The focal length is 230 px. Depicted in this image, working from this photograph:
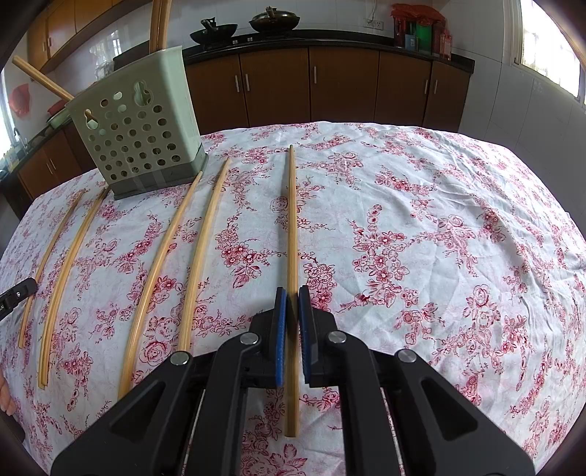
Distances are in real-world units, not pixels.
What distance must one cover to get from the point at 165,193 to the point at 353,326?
21.4 cm

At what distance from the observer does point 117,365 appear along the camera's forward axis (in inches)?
3.75

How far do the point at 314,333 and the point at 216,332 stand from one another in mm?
66

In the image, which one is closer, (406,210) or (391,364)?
(391,364)

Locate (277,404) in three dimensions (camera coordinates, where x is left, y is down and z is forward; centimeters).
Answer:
(0.8, 8.2, 8.9)

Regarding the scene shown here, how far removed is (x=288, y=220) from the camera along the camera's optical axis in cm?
16.8

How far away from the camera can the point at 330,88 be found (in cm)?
106.6

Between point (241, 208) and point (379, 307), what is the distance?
129 millimetres

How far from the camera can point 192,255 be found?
6.00 inches

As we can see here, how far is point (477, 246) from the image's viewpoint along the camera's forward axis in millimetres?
141

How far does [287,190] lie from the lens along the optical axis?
0.640 ft

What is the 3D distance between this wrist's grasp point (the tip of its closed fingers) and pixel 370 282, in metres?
0.05

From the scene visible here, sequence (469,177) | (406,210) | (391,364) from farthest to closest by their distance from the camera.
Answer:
(469,177) → (406,210) → (391,364)

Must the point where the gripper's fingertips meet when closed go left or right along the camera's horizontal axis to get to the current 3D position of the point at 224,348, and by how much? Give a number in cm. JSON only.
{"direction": "left", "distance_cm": 2.4}

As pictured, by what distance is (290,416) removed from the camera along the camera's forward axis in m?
0.08

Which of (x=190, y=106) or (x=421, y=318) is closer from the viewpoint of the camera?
(x=421, y=318)

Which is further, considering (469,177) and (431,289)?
(469,177)

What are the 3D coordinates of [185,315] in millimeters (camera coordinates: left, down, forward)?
(64, 47, 119)

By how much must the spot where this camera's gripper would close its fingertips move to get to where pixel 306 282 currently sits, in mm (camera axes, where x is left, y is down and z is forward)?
(-7, -9, 6)

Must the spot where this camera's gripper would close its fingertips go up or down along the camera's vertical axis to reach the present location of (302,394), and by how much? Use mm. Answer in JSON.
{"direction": "down", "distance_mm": 41}

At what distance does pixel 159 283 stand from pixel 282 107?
1.28 m

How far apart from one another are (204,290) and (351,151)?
0.21 metres

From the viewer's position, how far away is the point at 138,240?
0.542ft

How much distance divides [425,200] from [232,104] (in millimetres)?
1259

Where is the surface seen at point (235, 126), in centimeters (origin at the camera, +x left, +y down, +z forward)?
(34.0, -66.4, 120.9)

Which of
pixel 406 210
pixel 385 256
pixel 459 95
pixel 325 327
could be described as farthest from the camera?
pixel 459 95

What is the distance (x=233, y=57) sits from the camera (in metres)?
0.88
